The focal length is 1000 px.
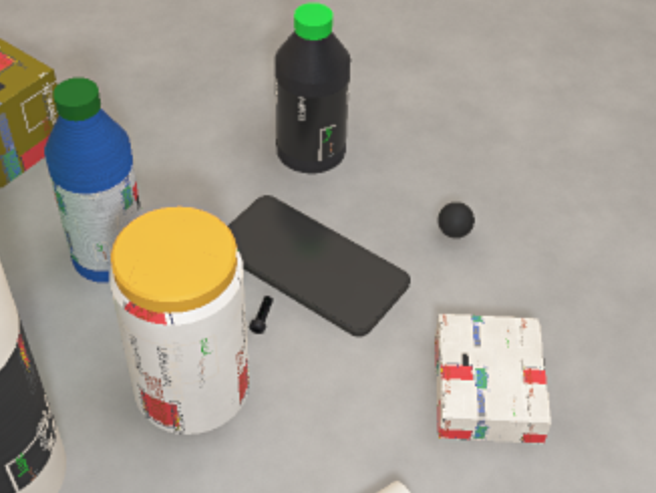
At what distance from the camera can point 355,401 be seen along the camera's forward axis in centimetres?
71.4

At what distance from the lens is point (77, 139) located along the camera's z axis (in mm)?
679

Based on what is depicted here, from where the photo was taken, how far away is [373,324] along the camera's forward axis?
75.0 cm

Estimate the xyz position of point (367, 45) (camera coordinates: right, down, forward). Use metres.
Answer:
(0.038, -0.197, 0.979)

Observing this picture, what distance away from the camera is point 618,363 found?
0.741 meters

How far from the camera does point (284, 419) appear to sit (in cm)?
70.3

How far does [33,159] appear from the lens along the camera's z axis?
0.854 meters

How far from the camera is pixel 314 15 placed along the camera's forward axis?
2.531ft

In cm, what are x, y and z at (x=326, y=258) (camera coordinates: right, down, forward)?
(-0.1, 0.9, 78.9)

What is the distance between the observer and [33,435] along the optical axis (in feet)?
1.974
